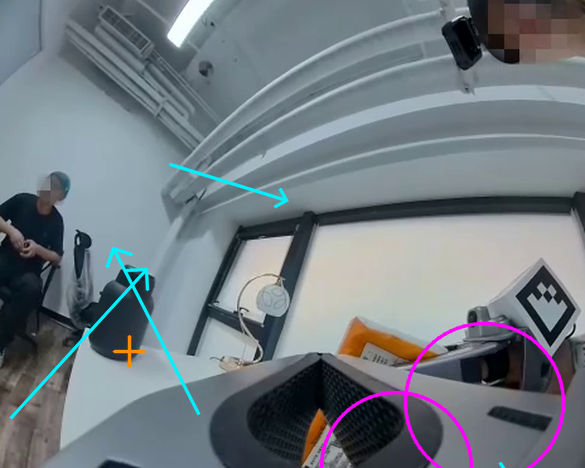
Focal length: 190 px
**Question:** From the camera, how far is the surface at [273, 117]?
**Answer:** About 87.3 inches.

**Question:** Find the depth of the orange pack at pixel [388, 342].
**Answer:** About 4.7 inches.

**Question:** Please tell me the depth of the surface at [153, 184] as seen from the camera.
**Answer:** About 92.5 inches.

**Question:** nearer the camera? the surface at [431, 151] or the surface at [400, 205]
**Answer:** The surface at [431, 151].

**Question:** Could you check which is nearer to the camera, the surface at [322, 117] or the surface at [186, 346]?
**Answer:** The surface at [322, 117].

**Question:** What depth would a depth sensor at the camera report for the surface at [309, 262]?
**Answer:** About 51.2 inches.

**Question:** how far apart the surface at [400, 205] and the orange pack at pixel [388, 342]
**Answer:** About 42.0 inches.

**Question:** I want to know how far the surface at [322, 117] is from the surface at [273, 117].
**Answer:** About 60.7 inches.

